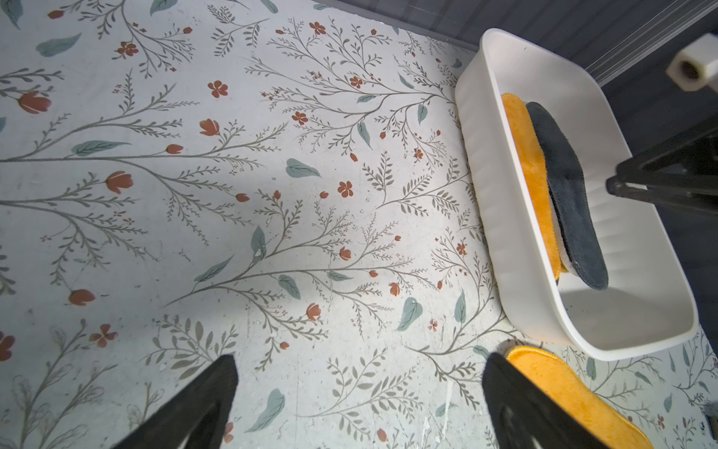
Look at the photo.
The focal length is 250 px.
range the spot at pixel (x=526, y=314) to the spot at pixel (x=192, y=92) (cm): 35.9
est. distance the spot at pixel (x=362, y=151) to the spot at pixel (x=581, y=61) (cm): 60.3
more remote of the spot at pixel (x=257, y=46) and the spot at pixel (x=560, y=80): spot at pixel (x=560, y=80)
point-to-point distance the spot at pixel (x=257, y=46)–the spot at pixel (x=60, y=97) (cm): 16.0
